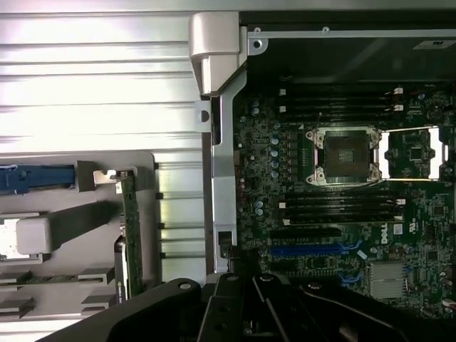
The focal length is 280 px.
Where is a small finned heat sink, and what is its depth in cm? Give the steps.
Location: (387, 278)
Opposite edges: (369, 280), (403, 279)
Size in pixels = sqrt((403 - 369)**2 + (280 - 279)**2) = 34 px
True size ~ 4.4 cm
Distance from the camera = focal length * true size / size in pixels = 280 * 4.4 / 34 = 36.2 cm
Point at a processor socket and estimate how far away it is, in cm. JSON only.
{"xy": [345, 153], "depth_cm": 35.3}
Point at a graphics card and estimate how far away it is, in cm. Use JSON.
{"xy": [130, 236], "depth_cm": 30.2}
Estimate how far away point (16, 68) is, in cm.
36.4
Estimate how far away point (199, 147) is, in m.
0.368
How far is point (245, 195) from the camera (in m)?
0.350
